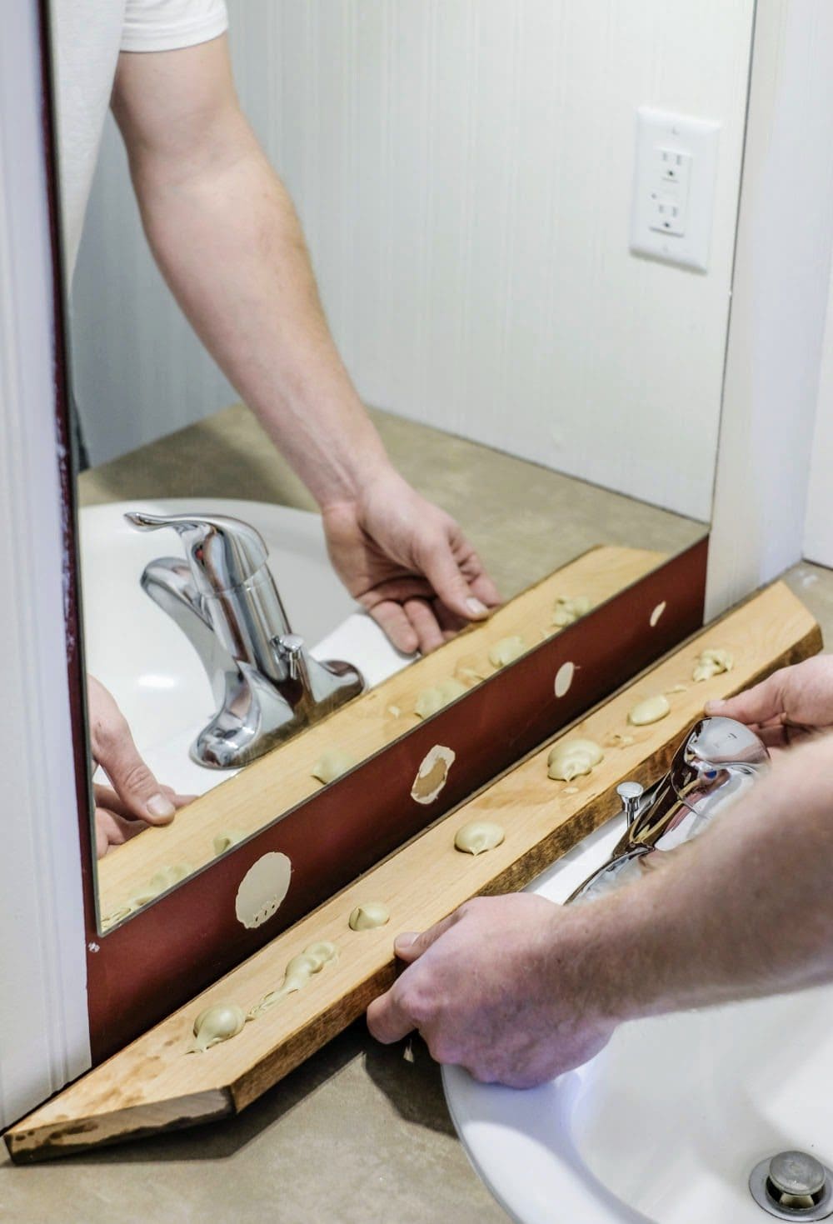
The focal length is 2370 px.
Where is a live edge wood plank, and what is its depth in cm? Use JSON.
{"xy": [409, 896], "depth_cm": 155.7}
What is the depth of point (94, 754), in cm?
138.3
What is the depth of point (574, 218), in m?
1.69
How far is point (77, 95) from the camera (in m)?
1.29
